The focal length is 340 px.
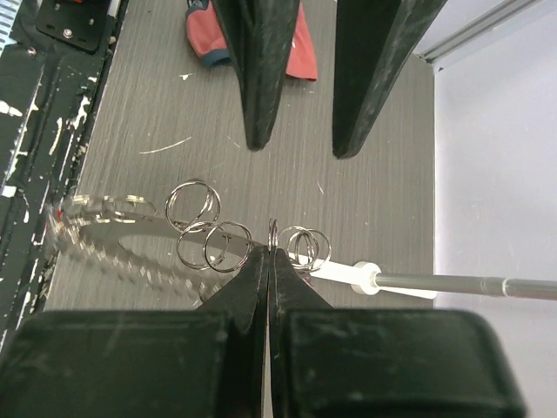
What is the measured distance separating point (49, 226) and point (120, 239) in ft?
0.262

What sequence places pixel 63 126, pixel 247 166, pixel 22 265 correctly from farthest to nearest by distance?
pixel 247 166 → pixel 63 126 → pixel 22 265

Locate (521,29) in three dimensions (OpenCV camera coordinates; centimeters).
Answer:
(53.1, -39.3, 72.5)

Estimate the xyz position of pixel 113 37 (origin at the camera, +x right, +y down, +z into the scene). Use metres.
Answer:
(-0.227, -0.249, 0.479)

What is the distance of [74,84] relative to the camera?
0.435 m

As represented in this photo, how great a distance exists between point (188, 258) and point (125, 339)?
0.464 m

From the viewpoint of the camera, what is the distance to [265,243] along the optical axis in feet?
1.779

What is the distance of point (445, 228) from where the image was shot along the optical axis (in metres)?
0.773

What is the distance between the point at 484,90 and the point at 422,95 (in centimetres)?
13.1

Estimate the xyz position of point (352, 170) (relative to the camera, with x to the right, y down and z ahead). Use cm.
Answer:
(15.5, -8.3, 66.9)

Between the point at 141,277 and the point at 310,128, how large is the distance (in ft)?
1.267

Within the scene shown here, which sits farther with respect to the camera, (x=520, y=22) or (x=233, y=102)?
(x=520, y=22)

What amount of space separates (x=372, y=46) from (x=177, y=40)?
49.2cm

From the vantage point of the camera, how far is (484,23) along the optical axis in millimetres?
781

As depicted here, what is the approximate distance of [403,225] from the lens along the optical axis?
72.0 centimetres

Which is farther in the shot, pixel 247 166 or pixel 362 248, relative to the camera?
pixel 362 248

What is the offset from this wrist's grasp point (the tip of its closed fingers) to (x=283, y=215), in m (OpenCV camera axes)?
(0.018, -0.013, 0.420)

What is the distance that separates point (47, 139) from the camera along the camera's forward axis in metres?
0.410

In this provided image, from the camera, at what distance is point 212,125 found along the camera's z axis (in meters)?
0.529

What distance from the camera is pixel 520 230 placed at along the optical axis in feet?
2.103

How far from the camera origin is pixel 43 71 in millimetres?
418

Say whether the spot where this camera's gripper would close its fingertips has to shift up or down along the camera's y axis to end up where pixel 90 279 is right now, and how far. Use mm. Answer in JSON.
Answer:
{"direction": "down", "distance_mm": 62}

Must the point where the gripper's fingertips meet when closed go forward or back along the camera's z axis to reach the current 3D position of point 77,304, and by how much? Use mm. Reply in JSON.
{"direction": "forward", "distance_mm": 251}

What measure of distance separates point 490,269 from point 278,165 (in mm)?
473

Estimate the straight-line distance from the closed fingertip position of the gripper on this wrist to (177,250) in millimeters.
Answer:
349

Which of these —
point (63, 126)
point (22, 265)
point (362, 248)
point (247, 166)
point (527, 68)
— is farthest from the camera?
point (527, 68)
